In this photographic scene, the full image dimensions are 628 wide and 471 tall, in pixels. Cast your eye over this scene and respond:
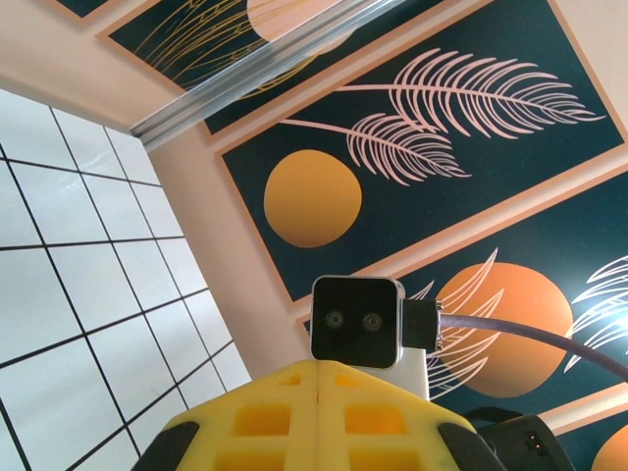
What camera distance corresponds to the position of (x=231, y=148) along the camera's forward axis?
0.73 m

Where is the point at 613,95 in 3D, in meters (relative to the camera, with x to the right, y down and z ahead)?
(0.479, -0.226, 0.610)

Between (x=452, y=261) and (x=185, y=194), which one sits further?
(x=185, y=194)

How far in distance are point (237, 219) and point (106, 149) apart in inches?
9.74

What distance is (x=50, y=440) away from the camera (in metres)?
0.31

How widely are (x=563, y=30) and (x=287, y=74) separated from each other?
46.0 cm

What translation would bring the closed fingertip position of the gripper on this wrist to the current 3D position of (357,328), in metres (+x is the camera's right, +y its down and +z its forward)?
(0.019, 0.007, 0.083)

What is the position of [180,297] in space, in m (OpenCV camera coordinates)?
(-0.199, 0.090, 0.583)

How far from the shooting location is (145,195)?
24.66 inches

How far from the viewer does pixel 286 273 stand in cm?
71.9

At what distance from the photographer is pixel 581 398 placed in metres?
0.64

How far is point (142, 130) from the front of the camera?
0.72 metres

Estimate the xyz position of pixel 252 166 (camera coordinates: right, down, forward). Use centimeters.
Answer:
(-11.1, -13.3, 72.5)

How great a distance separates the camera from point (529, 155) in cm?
63.7

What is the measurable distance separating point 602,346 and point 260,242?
1.987 ft

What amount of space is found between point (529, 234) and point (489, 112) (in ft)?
0.70

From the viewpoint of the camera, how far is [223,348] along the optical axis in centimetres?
63.1

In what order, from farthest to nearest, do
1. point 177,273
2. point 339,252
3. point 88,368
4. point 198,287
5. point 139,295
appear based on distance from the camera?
point 339,252 → point 198,287 → point 177,273 → point 139,295 → point 88,368

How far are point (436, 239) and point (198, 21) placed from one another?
0.50 metres

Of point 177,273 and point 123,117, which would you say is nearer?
point 177,273

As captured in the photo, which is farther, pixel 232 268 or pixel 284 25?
pixel 232 268

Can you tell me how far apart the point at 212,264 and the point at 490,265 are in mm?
490

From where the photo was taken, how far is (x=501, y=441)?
0.21 metres

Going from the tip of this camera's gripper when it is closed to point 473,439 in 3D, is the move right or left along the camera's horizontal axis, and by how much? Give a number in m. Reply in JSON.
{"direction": "right", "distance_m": 0.023}

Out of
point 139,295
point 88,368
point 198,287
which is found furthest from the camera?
point 198,287

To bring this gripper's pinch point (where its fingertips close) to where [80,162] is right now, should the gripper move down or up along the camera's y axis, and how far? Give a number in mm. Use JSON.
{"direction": "up", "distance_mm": 134}

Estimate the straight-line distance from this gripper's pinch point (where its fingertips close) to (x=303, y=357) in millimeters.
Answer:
648
